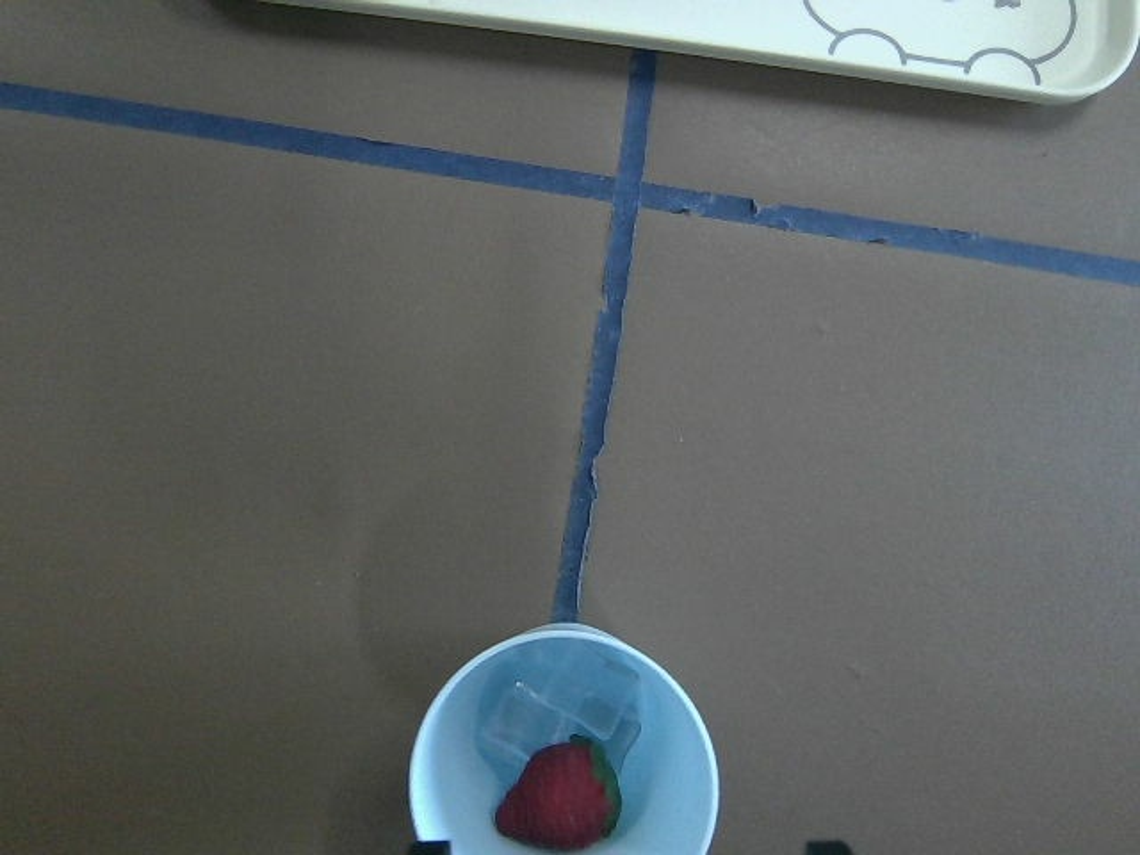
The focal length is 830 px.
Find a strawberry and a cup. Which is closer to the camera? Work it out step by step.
Strawberry: at (561, 795), depth: about 25.8 cm
Cup: at (435, 768), depth: about 23.4 cm
Depths: 23.4 < 25.8
Answer: cup
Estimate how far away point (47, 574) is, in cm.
28.7
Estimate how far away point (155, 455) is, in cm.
29.3
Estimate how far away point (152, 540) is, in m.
0.290
